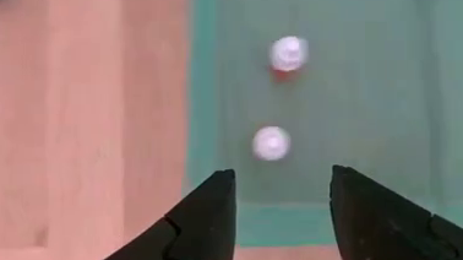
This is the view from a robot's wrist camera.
width of the white cap seen at (271, 139) - 0.02 m.
depth to the white cap seen at (271, 139) - 0.23 m.
